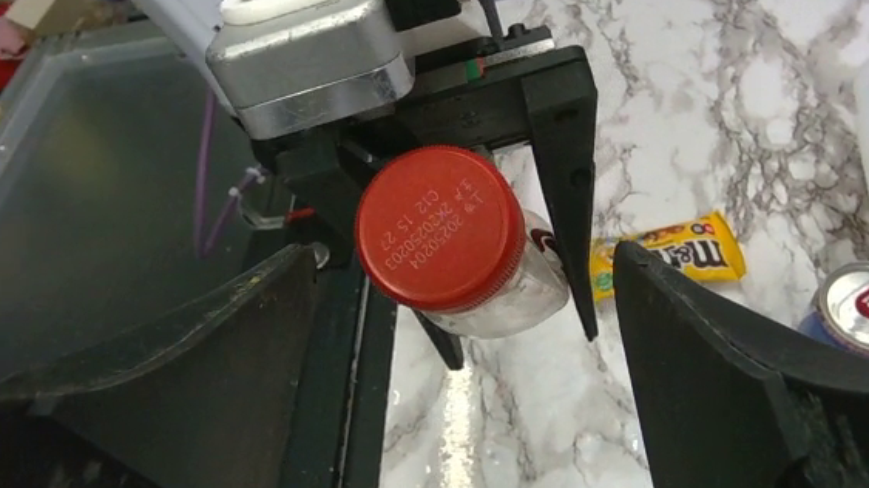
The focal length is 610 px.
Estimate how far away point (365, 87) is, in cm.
13.6
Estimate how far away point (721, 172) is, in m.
0.543
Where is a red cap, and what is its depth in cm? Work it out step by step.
Position in the image: (440, 220)
Edge pixels: (355, 229), (524, 229)
Size in the image = 524 - 355 = 169 px
True size ≈ 3.9 cm
Depth = focal length × true size / size in the image = 610 × 3.9 / 169 = 14.1 cm
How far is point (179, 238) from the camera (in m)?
0.627
